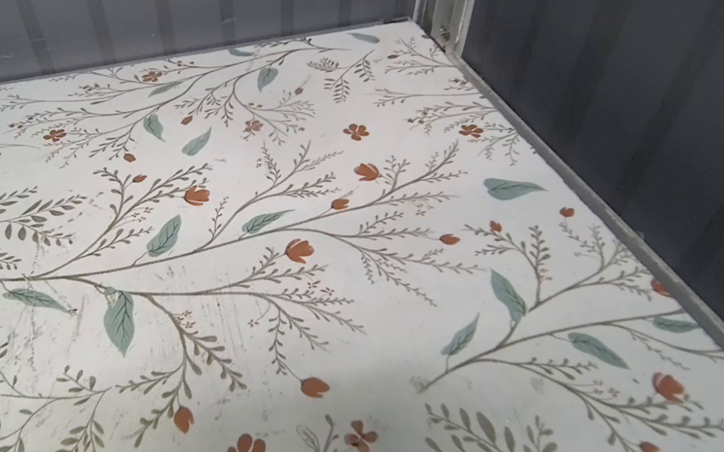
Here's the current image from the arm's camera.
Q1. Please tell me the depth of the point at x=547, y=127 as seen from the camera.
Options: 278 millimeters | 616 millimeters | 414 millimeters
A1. 414 millimeters

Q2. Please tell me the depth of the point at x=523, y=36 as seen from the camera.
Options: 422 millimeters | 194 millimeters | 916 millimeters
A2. 422 millimeters

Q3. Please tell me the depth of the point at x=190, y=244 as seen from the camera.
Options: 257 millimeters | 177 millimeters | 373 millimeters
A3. 257 millimeters

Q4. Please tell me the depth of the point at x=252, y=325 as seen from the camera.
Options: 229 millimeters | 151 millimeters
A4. 229 millimeters

